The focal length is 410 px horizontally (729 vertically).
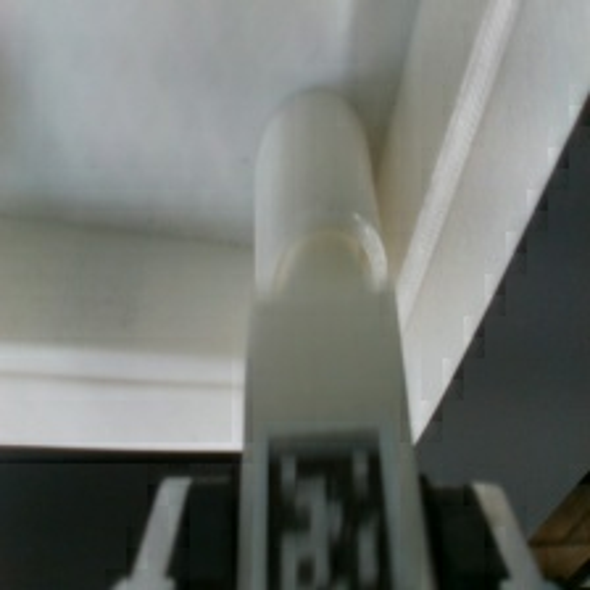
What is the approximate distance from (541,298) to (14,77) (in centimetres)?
17.7

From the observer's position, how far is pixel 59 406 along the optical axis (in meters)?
0.119

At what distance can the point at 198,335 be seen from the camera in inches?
4.54

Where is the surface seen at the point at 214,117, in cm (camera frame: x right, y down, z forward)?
(-2.2, -2.6, 11.0)

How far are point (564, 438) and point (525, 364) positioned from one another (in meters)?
0.059

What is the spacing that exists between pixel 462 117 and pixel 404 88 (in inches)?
0.99

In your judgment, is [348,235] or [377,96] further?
[377,96]

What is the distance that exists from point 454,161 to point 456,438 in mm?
137

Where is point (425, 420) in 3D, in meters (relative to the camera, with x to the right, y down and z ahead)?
(0.043, 0.025, 0.141)

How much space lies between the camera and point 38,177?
0.114 metres

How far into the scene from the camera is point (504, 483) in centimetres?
23.5

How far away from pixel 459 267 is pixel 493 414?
11.3cm

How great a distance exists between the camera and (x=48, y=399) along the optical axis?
0.384 feet

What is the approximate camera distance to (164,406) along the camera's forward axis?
0.405 feet

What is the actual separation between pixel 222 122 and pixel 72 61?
3.6 cm

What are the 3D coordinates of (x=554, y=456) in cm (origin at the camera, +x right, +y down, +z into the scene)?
(13.8, 5.1, 22.5)

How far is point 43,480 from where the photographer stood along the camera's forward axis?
190mm

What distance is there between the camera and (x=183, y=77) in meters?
0.104

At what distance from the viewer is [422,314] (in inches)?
4.47

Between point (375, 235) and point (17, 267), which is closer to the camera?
point (375, 235)
